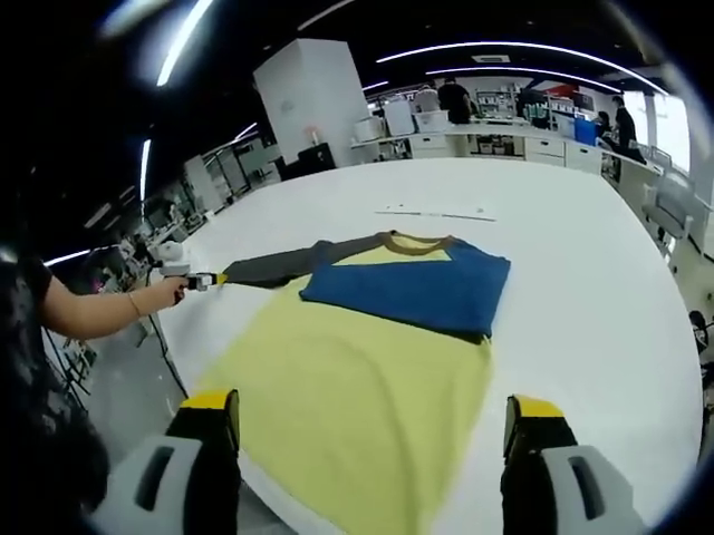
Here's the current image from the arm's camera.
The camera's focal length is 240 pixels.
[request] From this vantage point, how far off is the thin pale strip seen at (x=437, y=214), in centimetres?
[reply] Close to 48.8 cm.
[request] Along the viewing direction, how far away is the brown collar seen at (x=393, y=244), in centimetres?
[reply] 42.7 cm or so.
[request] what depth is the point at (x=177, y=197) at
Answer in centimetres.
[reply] Around 372.0 cm.
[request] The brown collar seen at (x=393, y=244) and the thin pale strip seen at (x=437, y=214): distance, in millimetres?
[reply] approx 149 mm
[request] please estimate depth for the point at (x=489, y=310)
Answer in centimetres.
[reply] Estimated at 25.2 cm.
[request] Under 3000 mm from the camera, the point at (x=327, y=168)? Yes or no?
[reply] Yes
